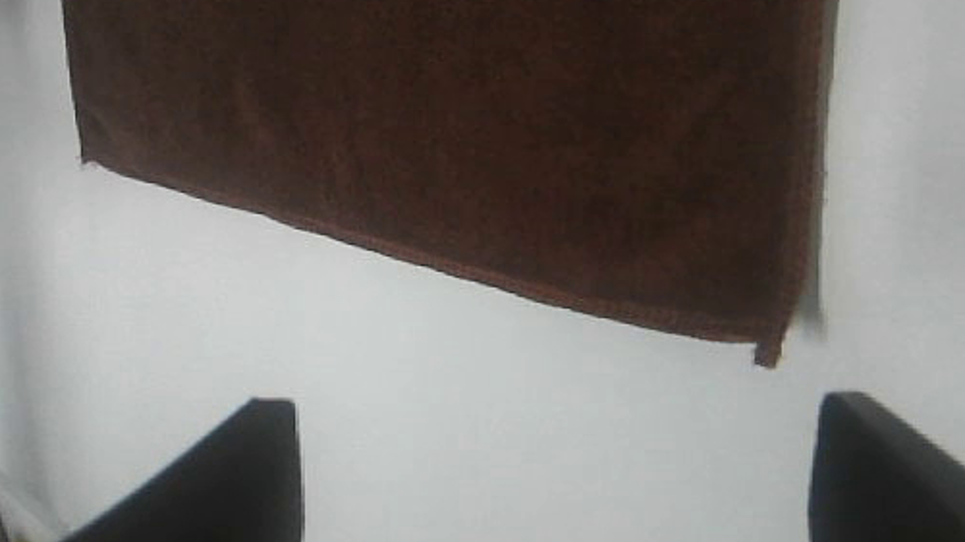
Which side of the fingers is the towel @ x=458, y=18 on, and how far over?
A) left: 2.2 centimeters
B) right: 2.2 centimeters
A
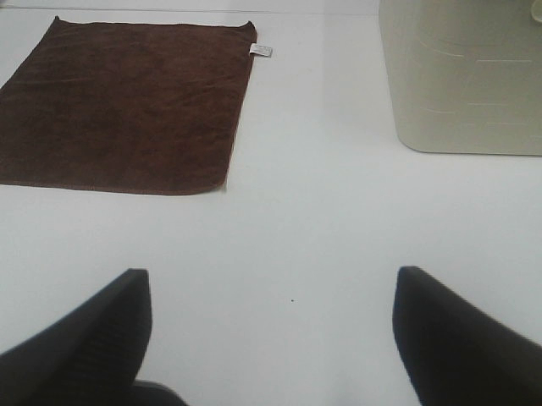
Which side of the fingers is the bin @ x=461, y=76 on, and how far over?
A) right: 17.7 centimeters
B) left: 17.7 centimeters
A
